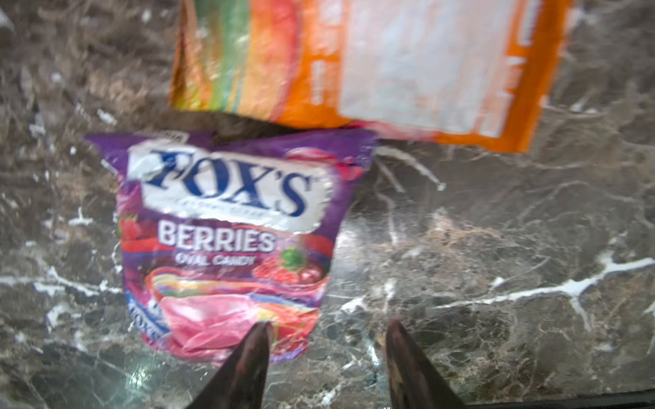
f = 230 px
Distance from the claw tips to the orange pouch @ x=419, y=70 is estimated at 10.5 centimeters.
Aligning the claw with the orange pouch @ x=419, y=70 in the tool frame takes 3.6 centimeters right and 9.1 centimeters up.
